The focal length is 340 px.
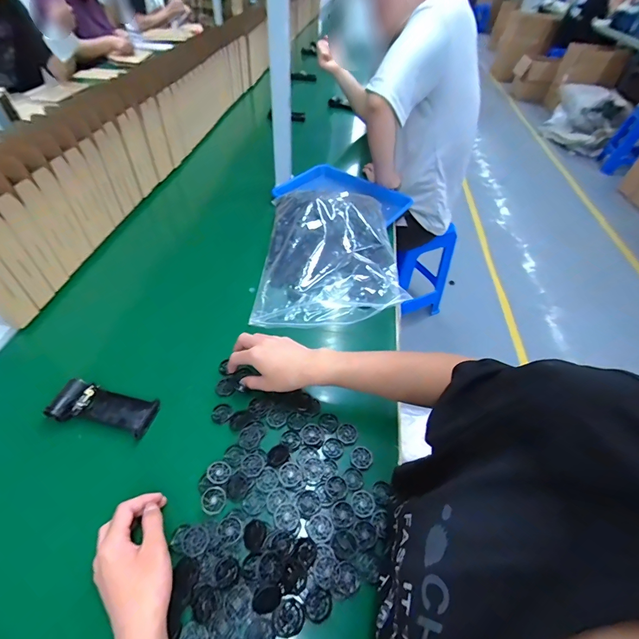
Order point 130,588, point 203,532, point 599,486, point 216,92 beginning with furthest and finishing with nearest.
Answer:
1. point 216,92
2. point 203,532
3. point 130,588
4. point 599,486

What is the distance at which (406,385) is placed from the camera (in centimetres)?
46.6

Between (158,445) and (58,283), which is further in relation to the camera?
(158,445)

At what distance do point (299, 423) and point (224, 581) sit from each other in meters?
0.211

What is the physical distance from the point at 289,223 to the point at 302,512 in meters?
0.576

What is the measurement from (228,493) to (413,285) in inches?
60.28

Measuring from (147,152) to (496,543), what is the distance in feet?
3.581

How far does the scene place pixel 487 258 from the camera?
7.042 ft

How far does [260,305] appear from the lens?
68.3 cm

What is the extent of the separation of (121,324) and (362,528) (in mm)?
672

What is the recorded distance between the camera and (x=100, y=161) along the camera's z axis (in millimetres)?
768

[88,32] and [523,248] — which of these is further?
[523,248]

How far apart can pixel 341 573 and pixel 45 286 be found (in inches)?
27.89

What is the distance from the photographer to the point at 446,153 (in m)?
1.044

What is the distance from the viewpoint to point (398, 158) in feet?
3.338

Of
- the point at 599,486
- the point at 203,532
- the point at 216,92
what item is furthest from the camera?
the point at 216,92

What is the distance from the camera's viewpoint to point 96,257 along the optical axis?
783 mm

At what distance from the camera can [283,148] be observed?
0.960 m

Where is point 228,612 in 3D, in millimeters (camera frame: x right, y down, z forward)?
(-98, 317, 373)

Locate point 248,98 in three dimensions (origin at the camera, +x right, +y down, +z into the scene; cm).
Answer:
(-34.5, -107.9, 168.0)

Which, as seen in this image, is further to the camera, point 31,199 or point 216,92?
point 216,92

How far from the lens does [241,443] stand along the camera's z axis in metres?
0.499

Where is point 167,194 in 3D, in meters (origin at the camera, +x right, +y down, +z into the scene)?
(-0.451, -0.372, 1.023)
